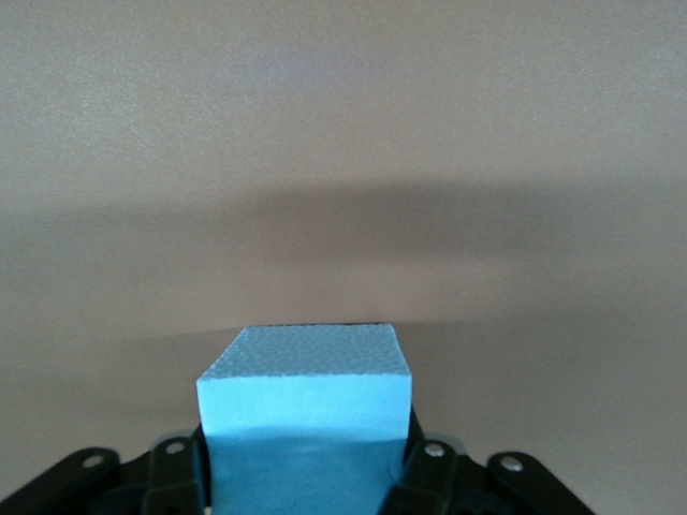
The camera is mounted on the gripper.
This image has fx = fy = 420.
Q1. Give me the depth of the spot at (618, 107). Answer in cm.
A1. about 15.6 cm

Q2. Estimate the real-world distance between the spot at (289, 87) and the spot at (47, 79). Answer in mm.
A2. about 84 mm

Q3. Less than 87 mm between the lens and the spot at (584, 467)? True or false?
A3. false

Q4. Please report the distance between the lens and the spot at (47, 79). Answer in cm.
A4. about 14.4 cm

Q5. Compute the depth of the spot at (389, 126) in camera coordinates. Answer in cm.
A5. about 15.3 cm

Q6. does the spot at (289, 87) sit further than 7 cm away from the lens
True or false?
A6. true

